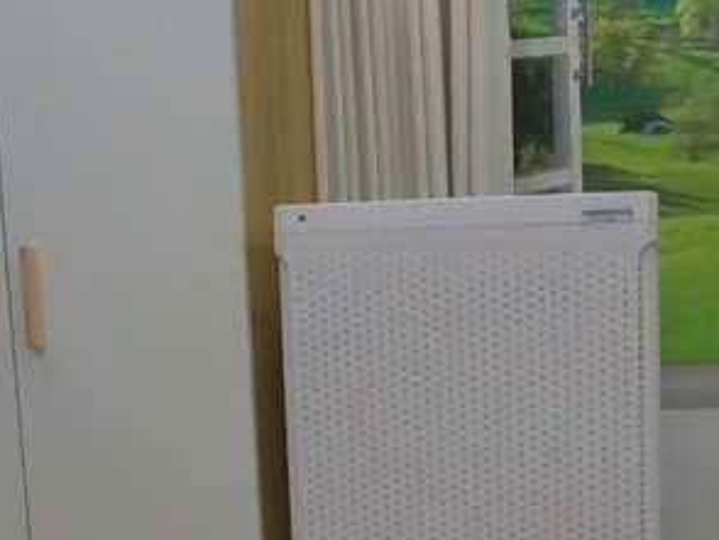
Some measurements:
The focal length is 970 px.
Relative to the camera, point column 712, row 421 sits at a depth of 1.773 m.
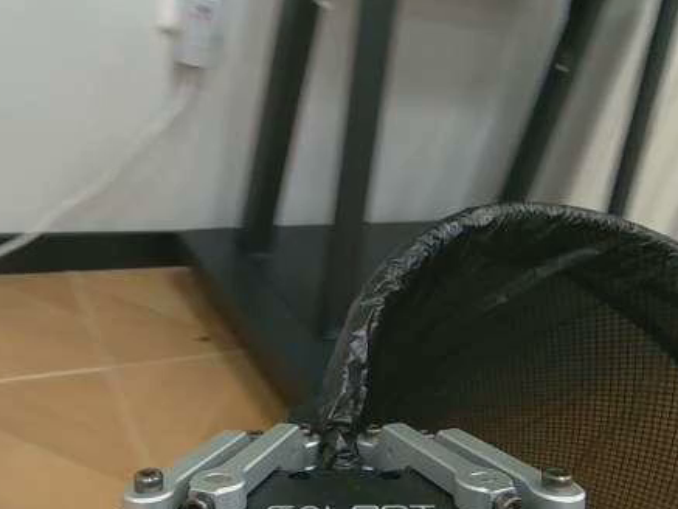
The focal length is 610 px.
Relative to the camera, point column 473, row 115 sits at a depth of 1.142 m.
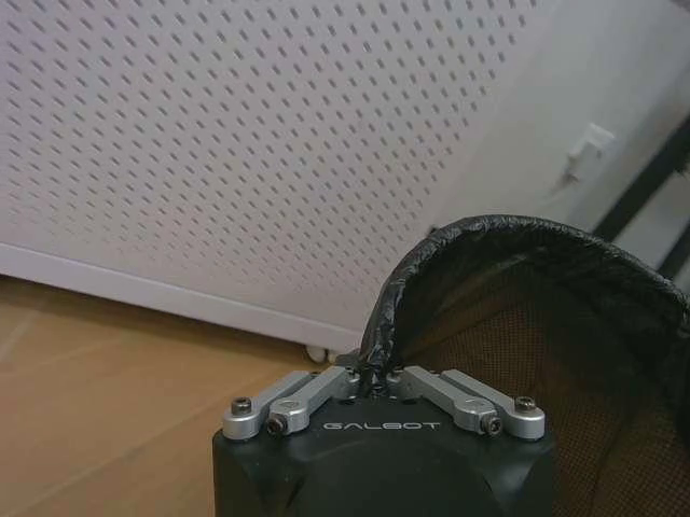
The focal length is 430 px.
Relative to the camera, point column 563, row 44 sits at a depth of 0.692 m.
